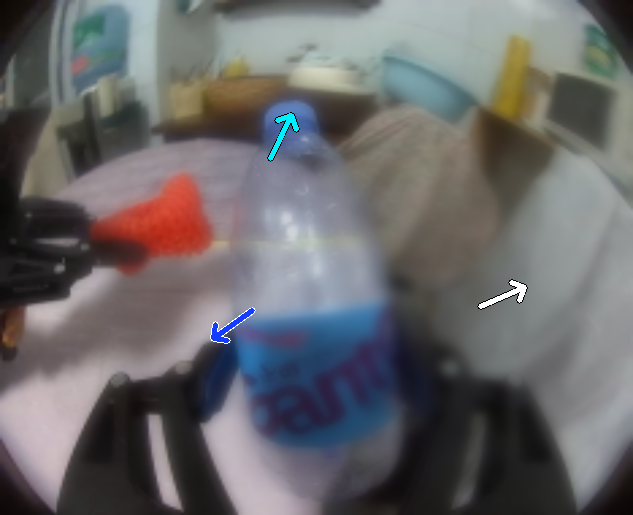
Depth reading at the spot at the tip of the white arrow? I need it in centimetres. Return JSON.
{"result_cm": 35}
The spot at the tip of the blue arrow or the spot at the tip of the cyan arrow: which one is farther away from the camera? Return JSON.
{"result": "spot at the tip of the blue arrow"}
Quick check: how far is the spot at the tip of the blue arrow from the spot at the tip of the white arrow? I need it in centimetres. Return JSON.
{"result_cm": 52}
